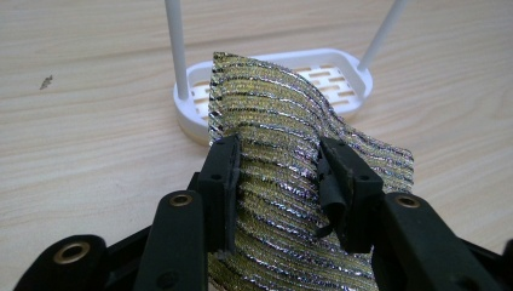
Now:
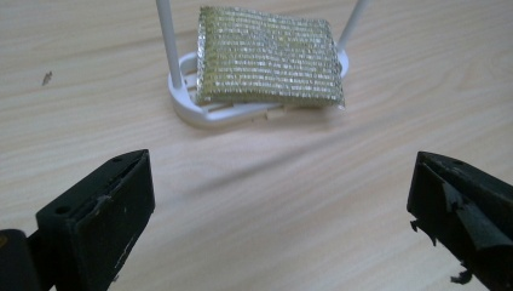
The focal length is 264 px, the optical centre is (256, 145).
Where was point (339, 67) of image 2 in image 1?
[362, 86]
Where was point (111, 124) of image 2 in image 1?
[109, 135]
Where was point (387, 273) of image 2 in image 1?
out of view
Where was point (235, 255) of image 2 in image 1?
out of view
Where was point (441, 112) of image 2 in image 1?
[475, 141]
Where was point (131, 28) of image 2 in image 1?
[141, 36]
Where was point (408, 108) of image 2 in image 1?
[438, 135]
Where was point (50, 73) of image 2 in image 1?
[50, 77]
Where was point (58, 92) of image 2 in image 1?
[56, 98]
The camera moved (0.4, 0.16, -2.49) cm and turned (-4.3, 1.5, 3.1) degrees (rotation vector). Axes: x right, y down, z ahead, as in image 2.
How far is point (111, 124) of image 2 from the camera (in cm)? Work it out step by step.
Same point in image 1: (109, 135)
Lens distortion: small
Without the rotation = (109, 135) rotated by (4.3, -1.5, -3.1) degrees = (98, 123)
Disparity in x = 98 - 111 = -13 px
Pixels from centre = 98 - 256 = -158 px
Depth = (focal length · move right - pixels from centre · move ahead) / disparity = (264 · 0.4 - (-158) · (-2.49)) / (-13) = (105.6 - 393.42) / (-13) = -287.82 / (-13) = 22.1 cm
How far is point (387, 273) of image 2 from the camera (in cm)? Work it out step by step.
Same point in image 1: out of view, so can't triangulate
Depth ≈ 19.2 cm
